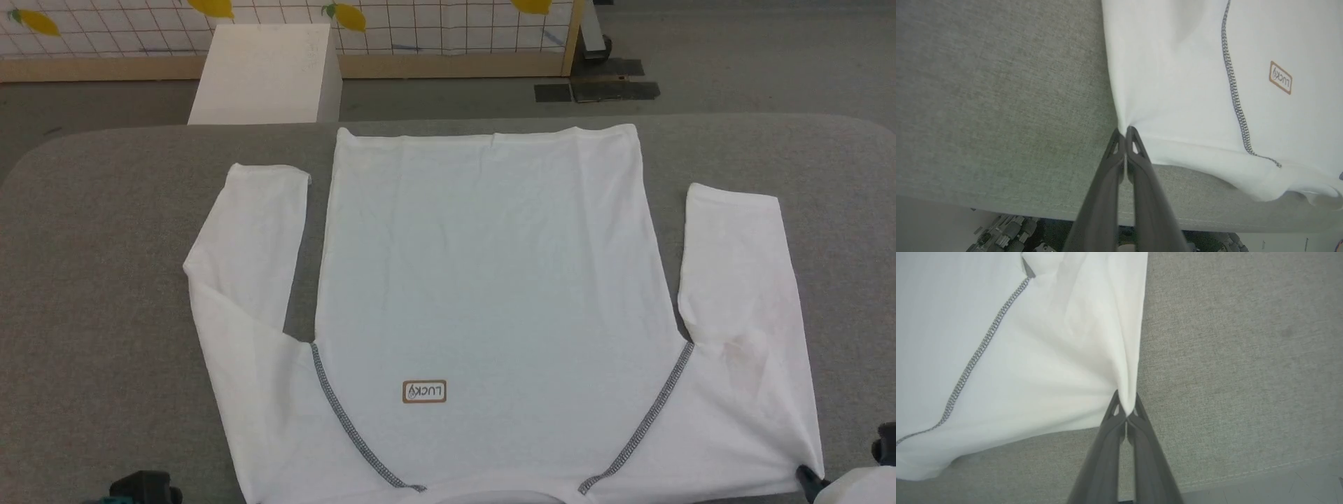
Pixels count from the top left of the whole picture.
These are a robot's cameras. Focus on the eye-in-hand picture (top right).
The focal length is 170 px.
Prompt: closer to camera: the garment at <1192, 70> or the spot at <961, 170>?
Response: spot at <961, 170>

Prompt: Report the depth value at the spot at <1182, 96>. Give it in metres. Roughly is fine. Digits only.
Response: 0.13

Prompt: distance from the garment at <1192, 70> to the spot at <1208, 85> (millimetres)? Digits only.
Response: 20

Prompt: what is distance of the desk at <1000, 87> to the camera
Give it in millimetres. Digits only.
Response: 93

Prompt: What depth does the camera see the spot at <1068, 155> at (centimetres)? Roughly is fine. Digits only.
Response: 11

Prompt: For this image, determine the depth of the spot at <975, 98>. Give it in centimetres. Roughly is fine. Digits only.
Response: 9

